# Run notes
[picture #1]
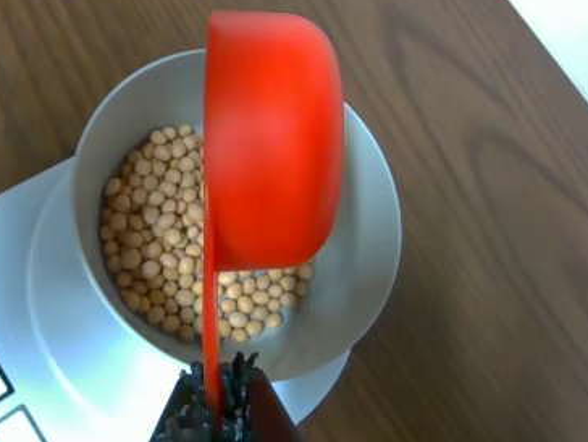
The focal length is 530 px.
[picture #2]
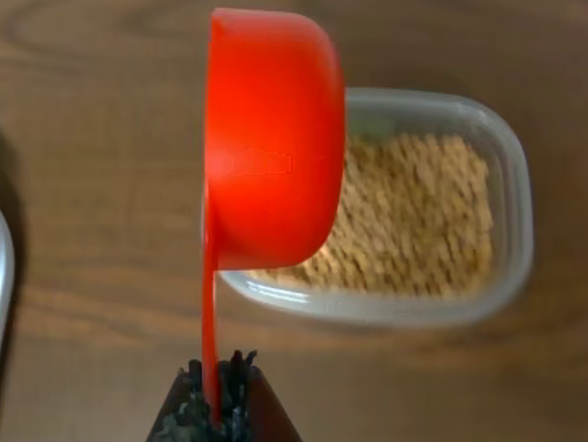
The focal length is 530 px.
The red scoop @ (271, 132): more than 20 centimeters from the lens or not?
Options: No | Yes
No
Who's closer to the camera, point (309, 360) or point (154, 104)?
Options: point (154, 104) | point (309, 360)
point (309, 360)
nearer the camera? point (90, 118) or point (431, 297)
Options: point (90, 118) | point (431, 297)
point (431, 297)
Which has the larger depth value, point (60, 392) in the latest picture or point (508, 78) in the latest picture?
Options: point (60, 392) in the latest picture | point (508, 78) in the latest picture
point (508, 78) in the latest picture
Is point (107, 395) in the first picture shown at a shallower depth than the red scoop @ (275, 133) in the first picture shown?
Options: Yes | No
No
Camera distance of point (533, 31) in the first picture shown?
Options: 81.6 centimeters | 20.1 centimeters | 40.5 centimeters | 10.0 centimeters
40.5 centimeters
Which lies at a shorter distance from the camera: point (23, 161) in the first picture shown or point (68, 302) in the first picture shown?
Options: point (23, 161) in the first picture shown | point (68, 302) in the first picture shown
point (68, 302) in the first picture shown
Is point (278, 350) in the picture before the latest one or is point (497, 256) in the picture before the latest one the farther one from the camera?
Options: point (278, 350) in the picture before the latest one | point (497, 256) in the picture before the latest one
point (497, 256) in the picture before the latest one
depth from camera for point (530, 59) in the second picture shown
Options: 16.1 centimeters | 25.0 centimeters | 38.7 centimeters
38.7 centimeters
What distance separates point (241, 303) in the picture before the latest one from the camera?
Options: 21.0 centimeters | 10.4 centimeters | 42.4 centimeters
21.0 centimeters
